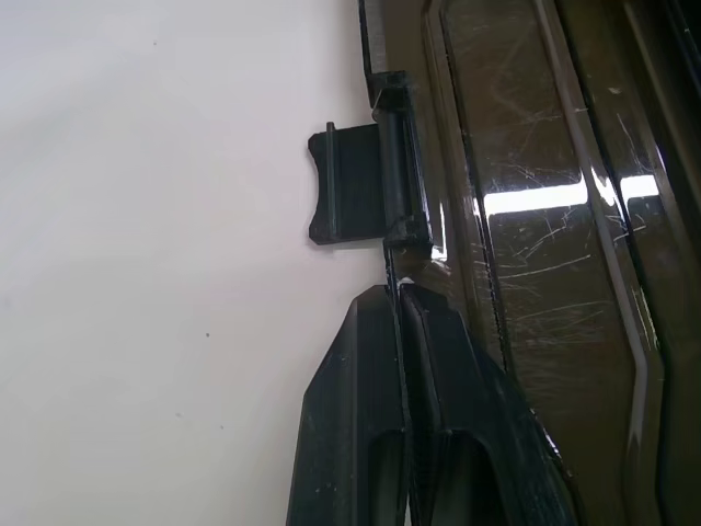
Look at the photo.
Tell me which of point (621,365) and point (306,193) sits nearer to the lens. point (621,365)
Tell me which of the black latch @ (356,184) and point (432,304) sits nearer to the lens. point (432,304)
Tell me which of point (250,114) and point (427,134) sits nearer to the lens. point (427,134)
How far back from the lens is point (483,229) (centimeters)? 10.1 cm
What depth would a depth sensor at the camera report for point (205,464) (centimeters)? 10.3 cm
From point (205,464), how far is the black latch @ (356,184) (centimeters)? 7.9 cm
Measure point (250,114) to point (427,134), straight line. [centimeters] 5.7 cm
